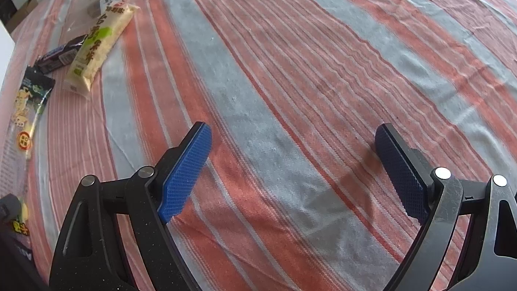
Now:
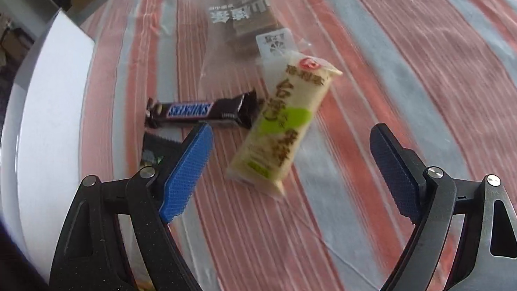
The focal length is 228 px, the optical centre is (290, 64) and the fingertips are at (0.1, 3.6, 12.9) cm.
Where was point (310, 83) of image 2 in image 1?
[116, 13]
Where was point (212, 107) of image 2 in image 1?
[66, 44]
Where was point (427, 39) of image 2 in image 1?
out of view
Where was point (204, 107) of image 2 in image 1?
[62, 46]
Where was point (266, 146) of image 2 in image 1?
[84, 54]
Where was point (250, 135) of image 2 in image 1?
[78, 52]
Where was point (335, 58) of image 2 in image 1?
[145, 6]
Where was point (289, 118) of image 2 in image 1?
[98, 34]
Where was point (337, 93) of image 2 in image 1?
[138, 24]
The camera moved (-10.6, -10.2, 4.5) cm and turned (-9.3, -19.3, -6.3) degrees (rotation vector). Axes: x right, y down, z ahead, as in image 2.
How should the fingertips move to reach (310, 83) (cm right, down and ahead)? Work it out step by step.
In image 1: (116, 13)
Lens distortion: too large to triangulate
Depth by eye ≈ 14.6 cm
Right of the camera = (x - centre x) · depth / focal length = (310 - 290) · 14.6 / 228 = 1.3 cm
Down from the camera = (y - centre y) · depth / focal length = (83 - 64) · 14.6 / 228 = 1.2 cm
Offset = (right, down, depth) - fingertips = (1.3, 1.2, 14.6) - (0.1, 3.6, 12.9) = (1.2, -2.4, 1.7) cm
If I closed now, would that point be between the fingertips? no
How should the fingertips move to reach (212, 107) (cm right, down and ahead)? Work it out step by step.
In image 1: (66, 44)
Lens distortion: too large to triangulate
Depth by eye ≈ 15.9 cm
Right of the camera ≈ -5.8 cm
Down from the camera ≈ 3.2 cm
Offset = (right, down, depth) - fingertips = (-5.8, 3.2, 15.9) - (0.1, 3.6, 12.9) = (-5.9, -0.4, 3.0) cm
If I closed now, would that point be between the fingertips? no
